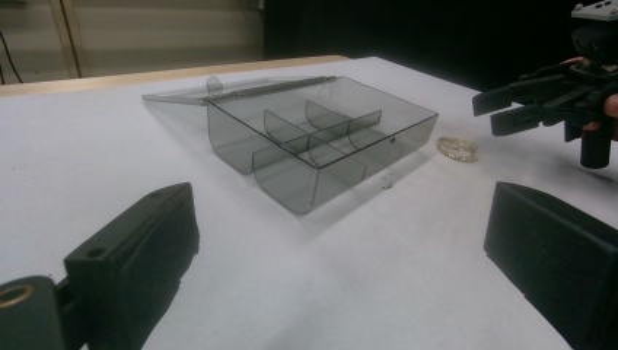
Quick one: the point at (x=82, y=241) nearer the lens than the point at (x=293, y=133)? (Y/N) Answer: Y
How far is the point at (x=311, y=323) from where the picture was taken? Reply in plain English. Answer: 15.5 centimeters or so.
Can you estimate how far the point at (x=311, y=323) is from the point at (x=556, y=181)? Reply in plain English. Answer: Around 31.4 centimeters, point to point.
How far away from the viewer does the point at (x=235, y=94) sit? Reply in plain English. Answer: About 27.7 centimeters from the camera.
depth from camera for the point at (x=280, y=292)
Reply in plain English. Answer: Approximately 16.7 centimeters.
How much is the distance from the point at (x=280, y=292) to the point at (x=82, y=241)? Reply in plain English. Answer: My estimate is 11.4 centimeters.
